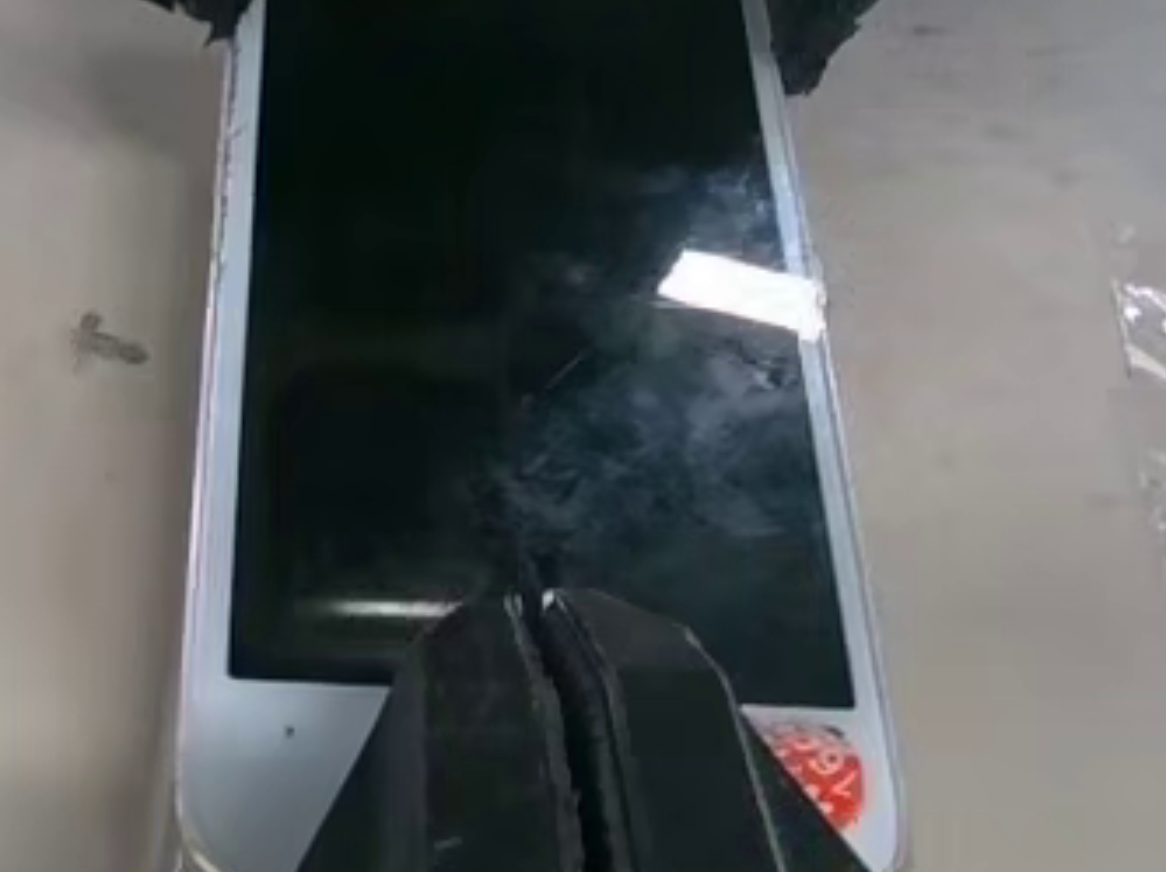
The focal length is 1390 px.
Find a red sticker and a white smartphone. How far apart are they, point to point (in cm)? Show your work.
Red sticker: at (838, 761), depth ≈ 10.9 cm
White smartphone: at (519, 323), depth ≈ 12.4 cm
Gap across the image ≈ 4.5 cm
Depth gap = 12.4 - 10.9 = 1.5 cm
Distance = sqrt(gap across the image^2 + depth gap^2) = sqrt(4.5^2 + 1.5^2) = 4.7 cm
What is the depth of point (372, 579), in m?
0.110
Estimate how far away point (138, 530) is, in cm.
11.8
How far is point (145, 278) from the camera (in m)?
0.130
